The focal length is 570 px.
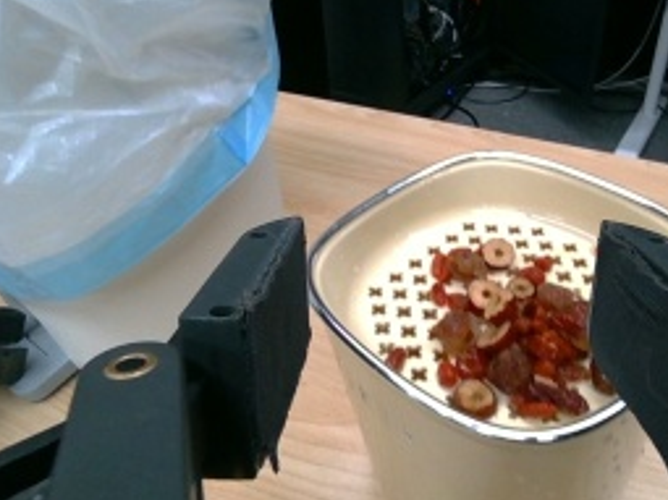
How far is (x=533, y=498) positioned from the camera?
0.635ft

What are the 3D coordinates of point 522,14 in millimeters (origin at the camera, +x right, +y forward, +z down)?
(607, 1760, -759)

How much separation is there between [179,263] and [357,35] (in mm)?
1460

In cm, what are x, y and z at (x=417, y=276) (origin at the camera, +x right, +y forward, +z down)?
(3.9, 25.9, 1.2)

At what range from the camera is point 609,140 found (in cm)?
167.4

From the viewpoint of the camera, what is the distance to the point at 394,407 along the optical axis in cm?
19.7

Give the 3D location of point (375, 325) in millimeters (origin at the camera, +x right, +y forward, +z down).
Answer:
(18, 240, 32)

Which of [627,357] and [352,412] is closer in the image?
[627,357]

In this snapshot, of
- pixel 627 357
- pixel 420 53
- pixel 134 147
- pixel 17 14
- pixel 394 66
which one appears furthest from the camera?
pixel 420 53

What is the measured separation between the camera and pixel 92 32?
24.5 cm

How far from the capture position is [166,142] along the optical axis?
282mm

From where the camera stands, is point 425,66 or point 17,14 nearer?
point 17,14

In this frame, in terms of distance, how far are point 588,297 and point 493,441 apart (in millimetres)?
96

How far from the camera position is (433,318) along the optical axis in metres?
0.241

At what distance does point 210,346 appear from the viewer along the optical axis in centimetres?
7.3

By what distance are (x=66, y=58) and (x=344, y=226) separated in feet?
0.441

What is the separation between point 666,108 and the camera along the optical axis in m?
1.767

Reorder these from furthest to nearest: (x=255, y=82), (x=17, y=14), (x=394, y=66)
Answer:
1. (x=394, y=66)
2. (x=255, y=82)
3. (x=17, y=14)

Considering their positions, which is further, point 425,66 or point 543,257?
point 425,66

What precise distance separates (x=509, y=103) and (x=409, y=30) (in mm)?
450

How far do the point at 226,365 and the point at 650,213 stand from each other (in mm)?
220

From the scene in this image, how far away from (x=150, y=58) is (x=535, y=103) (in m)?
1.871

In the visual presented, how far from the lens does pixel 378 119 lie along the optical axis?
23.67 inches
